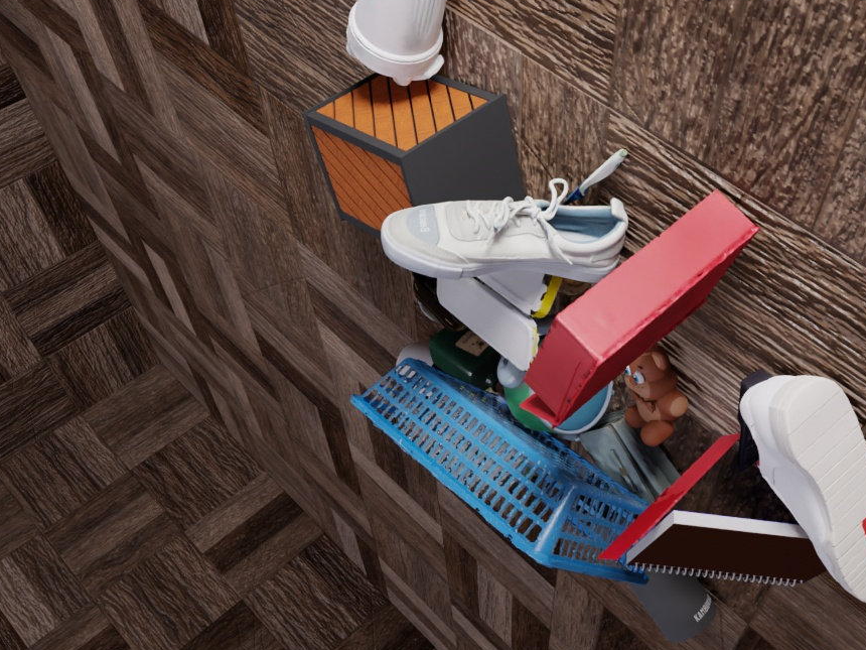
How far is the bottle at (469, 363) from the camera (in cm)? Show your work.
Edge pixels: (429, 340), (496, 372)
True size across the line of sight ≈ 10.6 cm
Apparent size = √((496 − 429)² + (372 − 340)²) = 74 px
Focal length ≈ 920 px
Depth = focal length × true size ÷ apparent size = 920 × 10.6 ÷ 74 = 131.8 cm
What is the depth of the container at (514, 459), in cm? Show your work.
Edge pixels: (373, 383), (647, 580)
True size across the line of sight ≈ 41.0 cm
Apparent size = √((647 − 373)² + (580 − 383)²) = 337 px
Depth = focal length × true size ÷ apparent size = 920 × 41.0 ÷ 337 = 111.9 cm
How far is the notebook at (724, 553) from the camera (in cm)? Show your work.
Edge pixels: (631, 548), (824, 570)
True size across the line of sight ≈ 20.7 cm
Apparent size = √((824 − 631)² + (570 − 548)²) = 194 px
Depth = focal length × true size ÷ apparent size = 920 × 20.7 ÷ 194 = 98.2 cm
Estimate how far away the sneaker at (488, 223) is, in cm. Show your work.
Edge pixels: (381, 226), (627, 231)
True size across the line of sight ≈ 23.8 cm
Apparent size = √((627 − 381)² + (231 − 226)²) = 246 px
Depth = focal length × true size ÷ apparent size = 920 × 23.8 ÷ 246 = 89.0 cm
